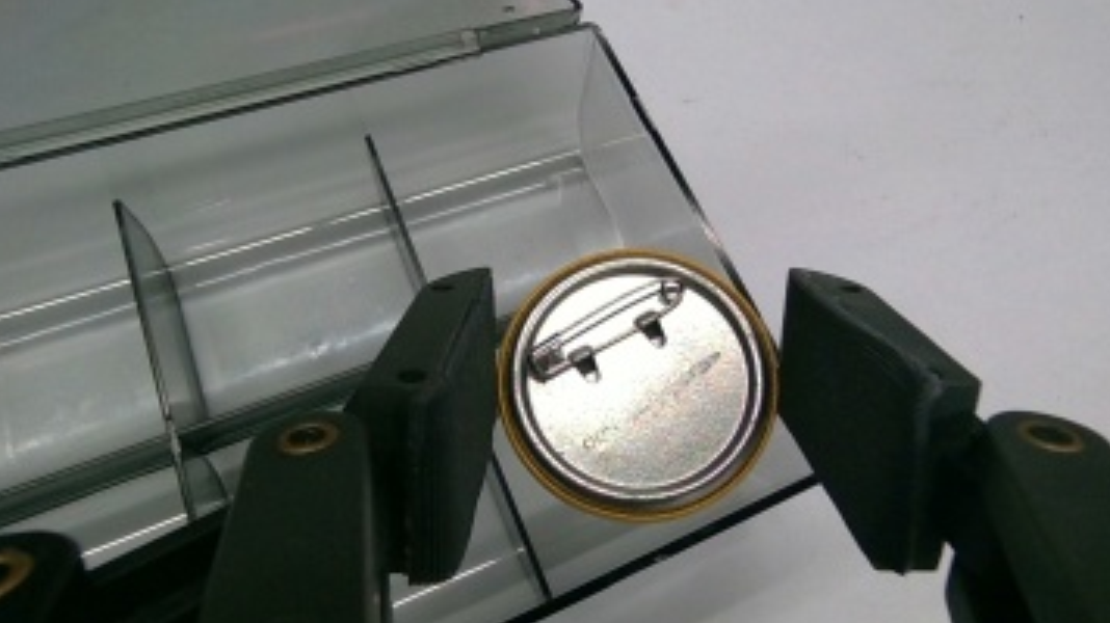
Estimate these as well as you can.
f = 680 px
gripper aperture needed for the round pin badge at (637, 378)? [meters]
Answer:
0.040
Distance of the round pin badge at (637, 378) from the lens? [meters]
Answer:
0.097
